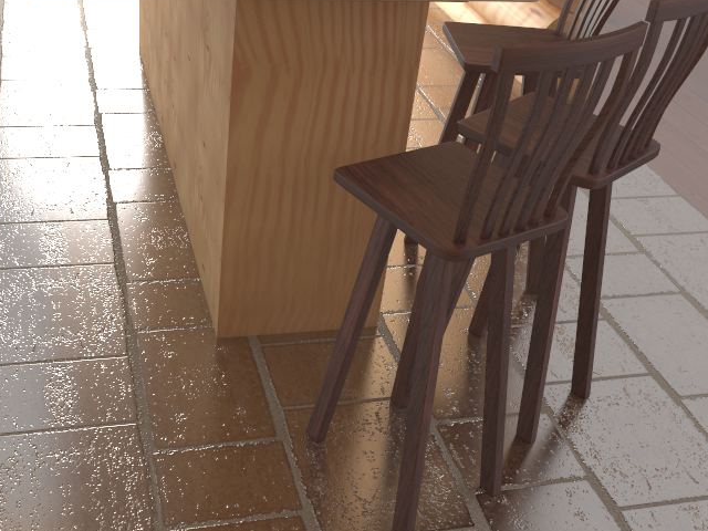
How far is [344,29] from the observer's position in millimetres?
2646

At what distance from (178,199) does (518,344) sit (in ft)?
4.71

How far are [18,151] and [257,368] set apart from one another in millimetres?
1675

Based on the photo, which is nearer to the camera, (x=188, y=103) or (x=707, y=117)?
(x=188, y=103)

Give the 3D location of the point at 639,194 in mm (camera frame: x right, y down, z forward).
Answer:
(1241, -311, 4318)

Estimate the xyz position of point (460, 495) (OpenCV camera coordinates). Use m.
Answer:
(0.28, 0.61, 2.66)

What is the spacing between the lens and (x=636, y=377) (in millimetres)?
3199

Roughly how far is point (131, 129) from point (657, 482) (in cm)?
264

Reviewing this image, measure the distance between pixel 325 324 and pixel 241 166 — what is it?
67 centimetres

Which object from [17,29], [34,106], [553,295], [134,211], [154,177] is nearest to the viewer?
[553,295]

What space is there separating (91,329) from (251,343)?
507 millimetres

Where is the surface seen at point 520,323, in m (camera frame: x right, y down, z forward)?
(0.57, 0.20, 3.38)

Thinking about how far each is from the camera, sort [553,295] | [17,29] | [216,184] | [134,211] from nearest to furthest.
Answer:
[553,295] < [216,184] < [134,211] < [17,29]

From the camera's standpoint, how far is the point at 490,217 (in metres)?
2.08

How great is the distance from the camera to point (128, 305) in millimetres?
3190

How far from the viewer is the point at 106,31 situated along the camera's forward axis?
5.25 m

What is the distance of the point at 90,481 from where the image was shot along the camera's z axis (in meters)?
2.53

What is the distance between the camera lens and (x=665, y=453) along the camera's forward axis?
2.91 meters

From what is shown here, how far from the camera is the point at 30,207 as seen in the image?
3632mm

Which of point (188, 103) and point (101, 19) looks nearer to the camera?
point (188, 103)

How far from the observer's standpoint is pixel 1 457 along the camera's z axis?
8.41 feet

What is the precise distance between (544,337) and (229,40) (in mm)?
1186
